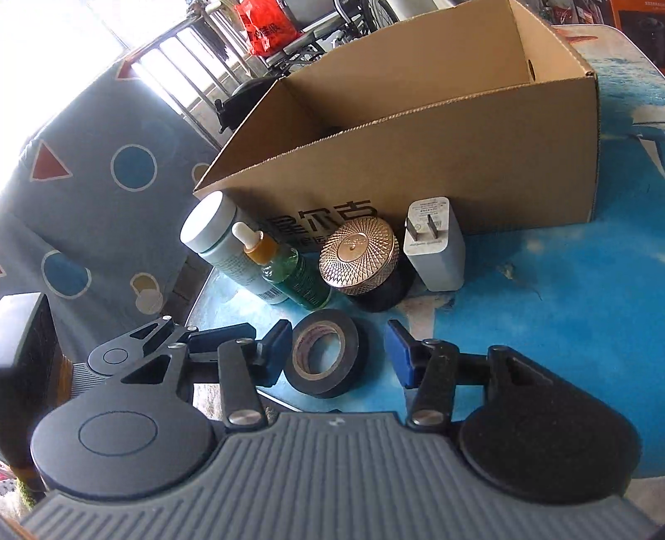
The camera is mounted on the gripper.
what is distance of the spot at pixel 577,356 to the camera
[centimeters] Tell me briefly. 13.5 cm.
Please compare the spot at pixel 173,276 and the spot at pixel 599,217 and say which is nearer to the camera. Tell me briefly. The closer one is the spot at pixel 599,217.
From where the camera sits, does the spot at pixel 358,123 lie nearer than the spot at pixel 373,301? no
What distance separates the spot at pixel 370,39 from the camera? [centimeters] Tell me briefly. Looks like 29.9 cm.
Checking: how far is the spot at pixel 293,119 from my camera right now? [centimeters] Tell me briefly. 39.1 cm.
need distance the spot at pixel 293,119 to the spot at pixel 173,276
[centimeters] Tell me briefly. It comes to 115.9 cm.
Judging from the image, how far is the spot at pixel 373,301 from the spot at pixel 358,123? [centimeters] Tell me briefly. Straight line: 28.6 cm.
